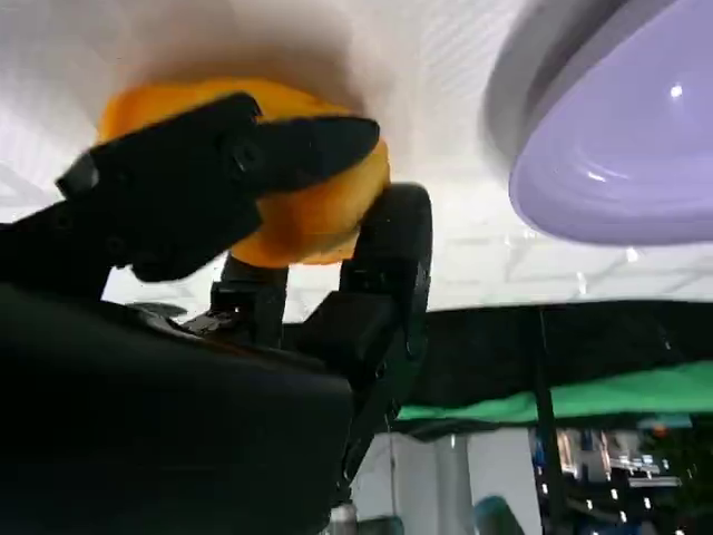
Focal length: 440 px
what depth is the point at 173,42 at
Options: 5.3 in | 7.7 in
5.3 in
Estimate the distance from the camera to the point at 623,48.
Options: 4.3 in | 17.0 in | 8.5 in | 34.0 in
4.3 in
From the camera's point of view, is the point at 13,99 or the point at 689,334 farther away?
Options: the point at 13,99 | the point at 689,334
the point at 689,334
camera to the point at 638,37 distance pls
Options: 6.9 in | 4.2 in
4.2 in
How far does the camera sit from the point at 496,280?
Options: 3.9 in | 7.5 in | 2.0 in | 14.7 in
14.7 in
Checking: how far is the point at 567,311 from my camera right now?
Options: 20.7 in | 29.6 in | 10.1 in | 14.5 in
29.6 in
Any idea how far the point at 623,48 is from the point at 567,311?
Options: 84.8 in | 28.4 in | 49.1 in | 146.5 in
28.4 in
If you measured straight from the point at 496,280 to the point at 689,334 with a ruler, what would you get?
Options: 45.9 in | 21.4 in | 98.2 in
21.4 in
